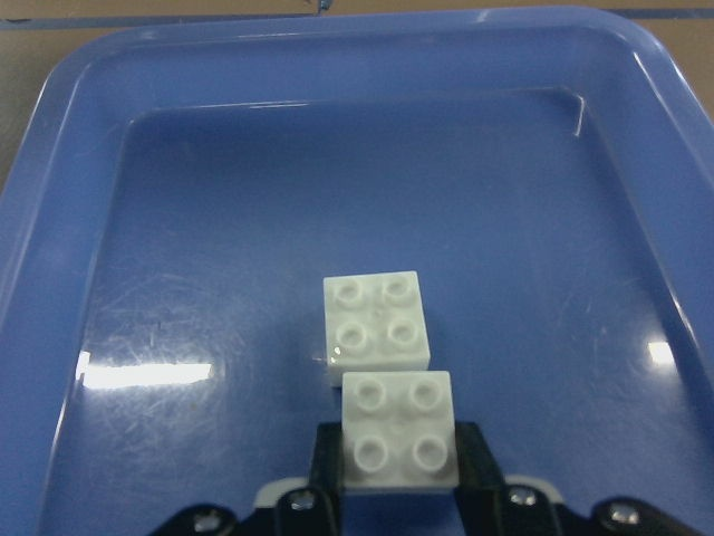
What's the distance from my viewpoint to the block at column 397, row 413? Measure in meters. 0.147
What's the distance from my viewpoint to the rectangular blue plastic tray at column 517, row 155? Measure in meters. 0.232
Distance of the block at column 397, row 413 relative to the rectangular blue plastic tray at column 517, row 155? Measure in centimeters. 13.8
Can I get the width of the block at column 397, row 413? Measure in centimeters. 3.1
